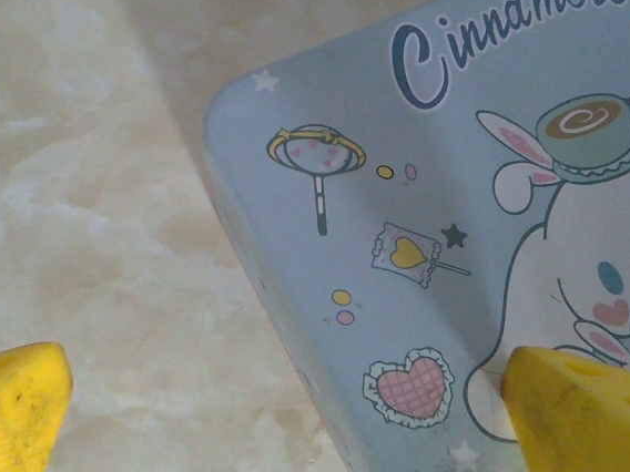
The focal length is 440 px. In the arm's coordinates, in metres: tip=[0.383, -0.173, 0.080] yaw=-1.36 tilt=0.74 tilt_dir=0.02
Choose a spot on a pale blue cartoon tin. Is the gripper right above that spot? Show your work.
Pale blue cartoon tin: at (429, 175)
Going straight down, the gripper lands at: (253, 353)
Error right in the picture ≈ 0.032 m
Error up in the picture ≈ 0.043 m
Picture right, in the arm's axes = (cos(yaw), sin(yaw)) = (cos(-1.36), sin(-1.36)) = (0.209, -0.978)
Picture up, in the arm's axes = (-sin(yaw), cos(yaw)) = (0.978, 0.209)
Move = error right * picture right + error up * picture up = 0.032 * (0.209, -0.978) + 0.043 * (0.978, 0.209) = (0.049, -0.022) m
Target = tip + move = (0.383, -0.173) + (0.049, -0.022) = (0.432, -0.195) m
Distance to move = sqrt(0.049^2 + (-0.022)^2) = 0.054 m
Lined up (within 0.02 m)? 0.054 >= 0.02, so no
